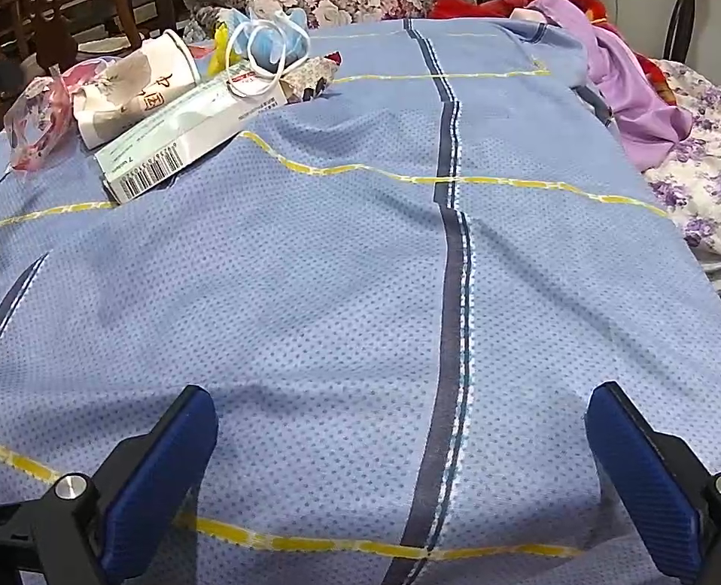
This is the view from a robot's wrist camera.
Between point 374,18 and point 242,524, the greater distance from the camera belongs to point 374,18.
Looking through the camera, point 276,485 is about 104 mm away.
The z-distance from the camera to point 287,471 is 105 mm.
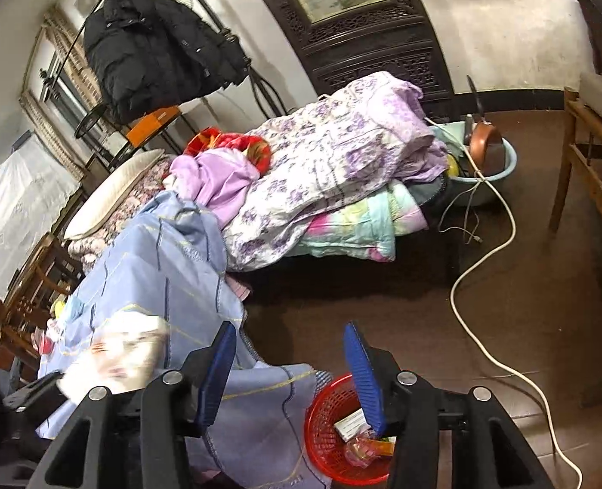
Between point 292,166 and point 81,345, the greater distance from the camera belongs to point 292,166.
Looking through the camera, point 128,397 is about 61 mm away.
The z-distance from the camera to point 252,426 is 277 mm.
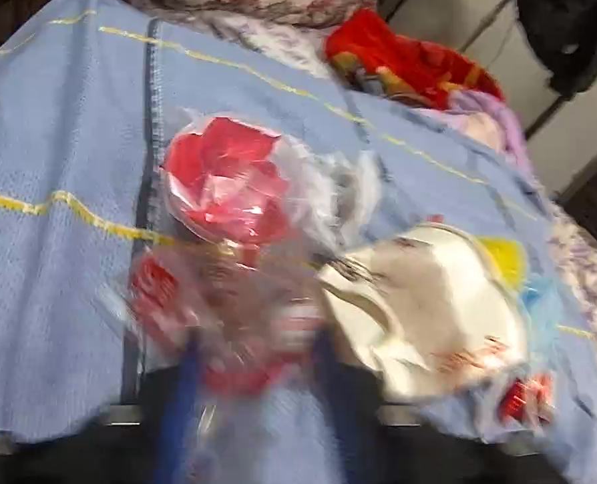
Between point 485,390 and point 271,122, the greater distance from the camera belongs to point 271,122.
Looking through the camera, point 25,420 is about 95 mm away.
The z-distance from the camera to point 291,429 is 140 mm.
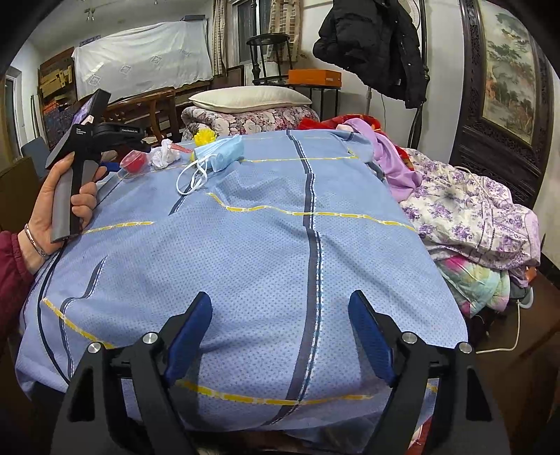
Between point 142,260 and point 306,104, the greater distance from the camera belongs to point 306,104.
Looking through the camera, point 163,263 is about 133 mm away.
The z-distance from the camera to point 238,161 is 295 mm.
